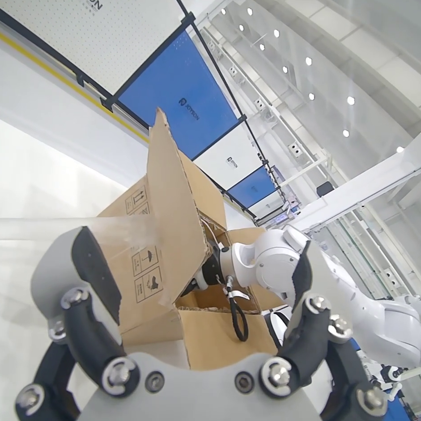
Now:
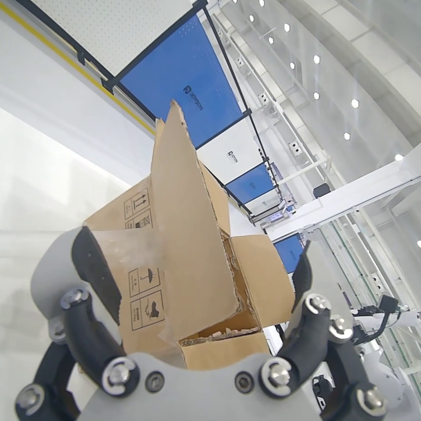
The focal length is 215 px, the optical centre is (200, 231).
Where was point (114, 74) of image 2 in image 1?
[112, 93]
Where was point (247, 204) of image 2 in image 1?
[250, 208]
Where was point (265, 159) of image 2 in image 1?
[264, 162]
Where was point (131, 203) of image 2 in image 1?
[131, 199]
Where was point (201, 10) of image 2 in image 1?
[190, 26]
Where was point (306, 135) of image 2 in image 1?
[304, 136]
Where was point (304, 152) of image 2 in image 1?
[304, 153]
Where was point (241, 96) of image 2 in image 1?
[235, 103]
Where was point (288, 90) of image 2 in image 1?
[283, 93]
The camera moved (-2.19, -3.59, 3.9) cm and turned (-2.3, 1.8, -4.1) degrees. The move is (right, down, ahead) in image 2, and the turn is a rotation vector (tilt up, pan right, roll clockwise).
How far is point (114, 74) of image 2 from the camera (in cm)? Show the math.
Same point in image 1: (112, 93)
Lens distortion: too large to triangulate
Depth by eye: about 199.1 cm
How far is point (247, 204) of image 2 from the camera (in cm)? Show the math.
Same point in image 1: (250, 208)
Lens distortion: small
Corrected for the turn = (250, 208) rotated by (2.3, -1.8, 4.1) degrees = (245, 203)
Parallax in x = 245 - 247 = -2 px, too small to triangulate
Depth by eye: about 537.7 cm
